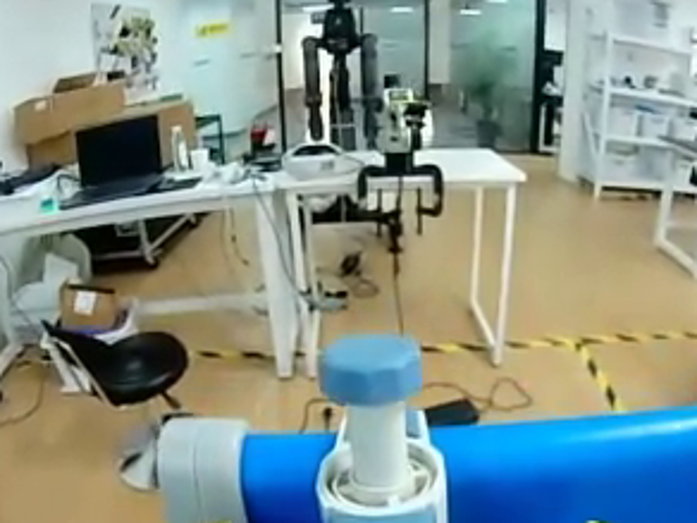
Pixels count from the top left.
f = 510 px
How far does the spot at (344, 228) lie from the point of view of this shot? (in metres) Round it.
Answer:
~3.4 meters.
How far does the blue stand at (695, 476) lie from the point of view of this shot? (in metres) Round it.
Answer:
~0.1 meters.
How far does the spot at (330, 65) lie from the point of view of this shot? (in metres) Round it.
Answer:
~2.8 meters.
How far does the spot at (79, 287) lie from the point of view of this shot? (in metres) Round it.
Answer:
~1.8 meters.
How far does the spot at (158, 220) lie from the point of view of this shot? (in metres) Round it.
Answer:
~3.0 meters.
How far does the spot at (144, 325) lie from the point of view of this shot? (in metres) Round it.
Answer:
~2.3 meters.
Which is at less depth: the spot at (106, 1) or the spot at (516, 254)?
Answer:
The spot at (516, 254).
